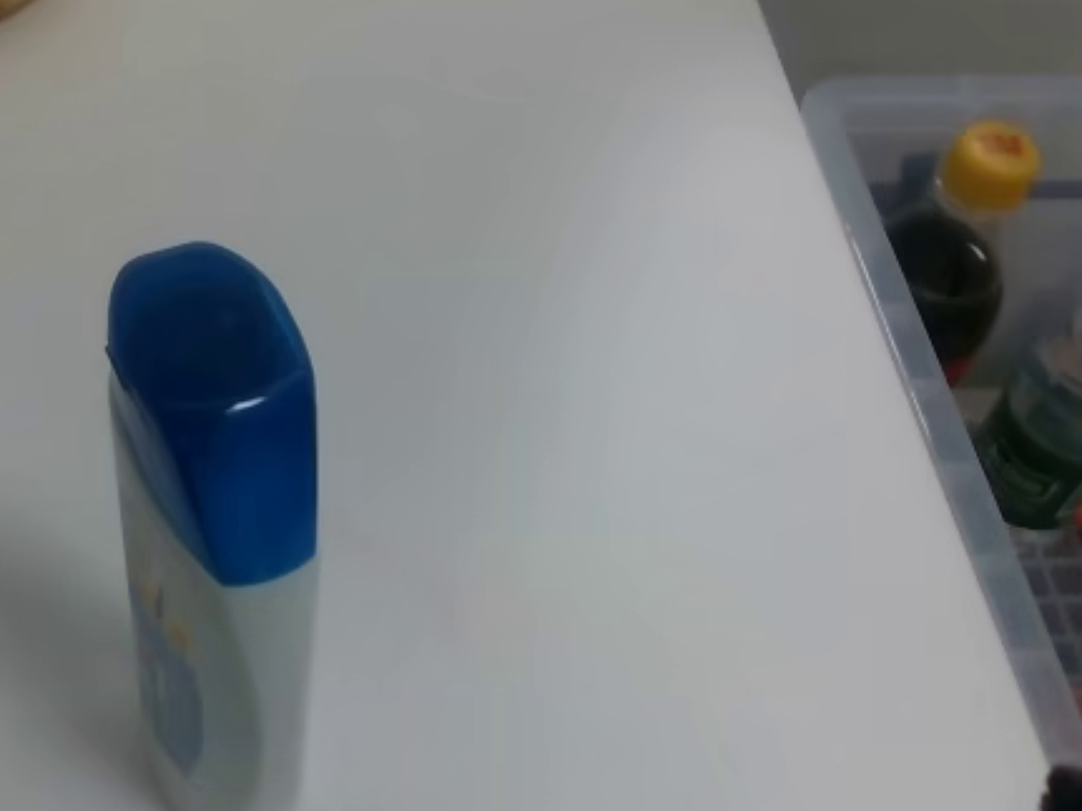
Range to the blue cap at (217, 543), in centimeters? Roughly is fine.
About 28cm from the camera.

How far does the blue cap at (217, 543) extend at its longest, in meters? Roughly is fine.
0.06m.

